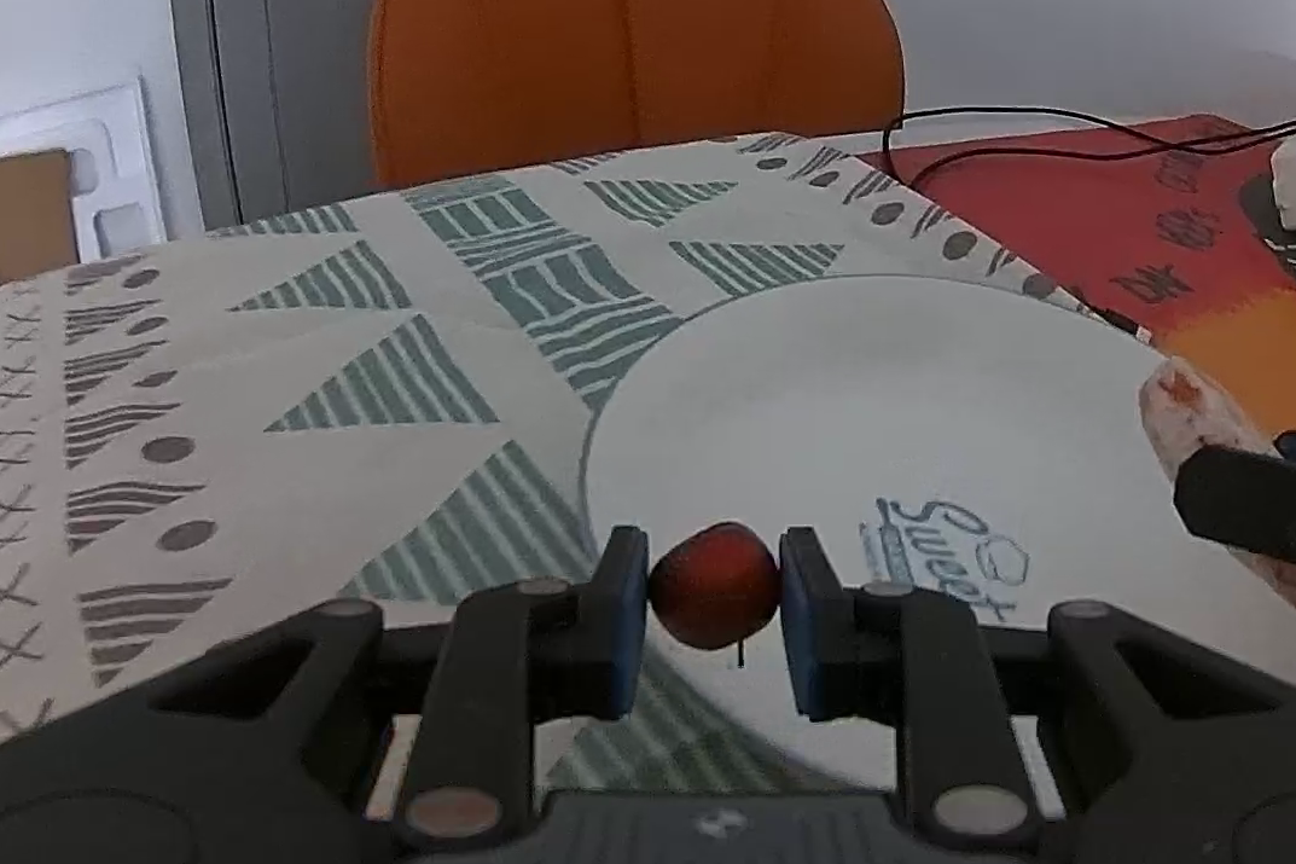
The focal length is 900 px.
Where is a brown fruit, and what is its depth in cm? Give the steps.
Pixel: (716, 584)
Opposite edges: (661, 621), (772, 557)
Apparent size = √((772 − 661)² + (621 − 557)²) = 128 px
Physical size ≈ 2.0 cm
Distance from the camera = focal length × physical size / apparent size = 900 × 2.0 / 128 = 14.1 cm
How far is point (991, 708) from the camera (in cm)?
7.5
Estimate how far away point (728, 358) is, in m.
0.281
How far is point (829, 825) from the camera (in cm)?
5.8
